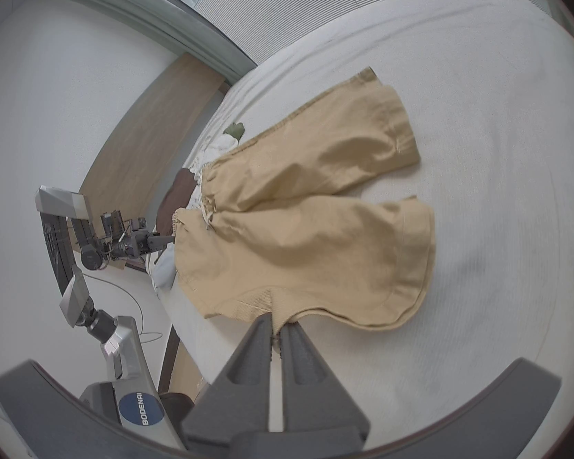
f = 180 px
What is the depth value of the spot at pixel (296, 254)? 18.6 centimetres
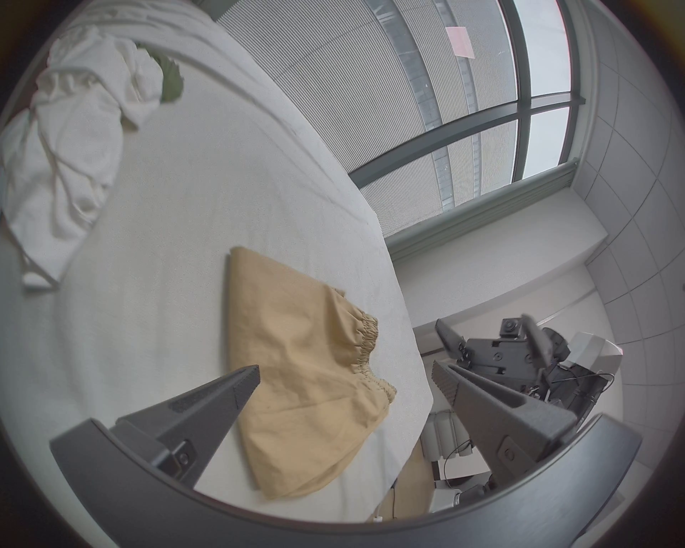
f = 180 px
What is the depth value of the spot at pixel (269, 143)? 34.2 centimetres
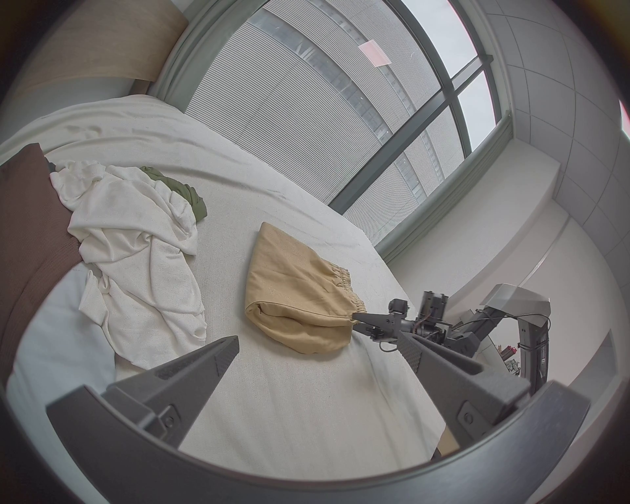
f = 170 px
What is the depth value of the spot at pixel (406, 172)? 132.5 centimetres
